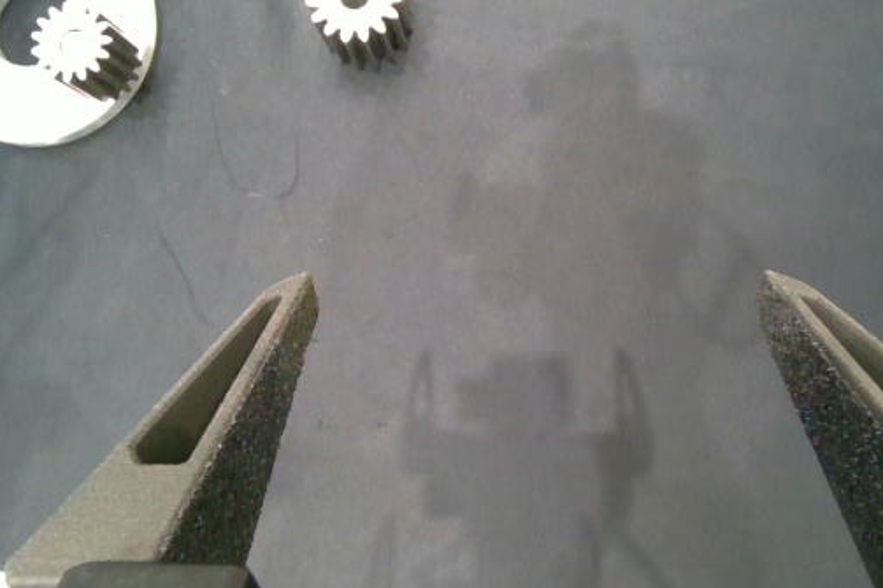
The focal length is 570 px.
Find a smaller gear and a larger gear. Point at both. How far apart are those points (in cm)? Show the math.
Smaller gear: at (83, 51), depth ≈ 27.5 cm
Larger gear: at (364, 27), depth ≈ 29.0 cm
Difference across the image ≈ 13.5 cm
Depth difference = 29.0 − 27.5 = 1.5 cm
Total distance = √(difference across the image² + depth difference²) = √(13.5² + 1.5²) = 13.6 cm
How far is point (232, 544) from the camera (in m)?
0.084
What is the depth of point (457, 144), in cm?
31.6
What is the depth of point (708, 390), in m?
0.306
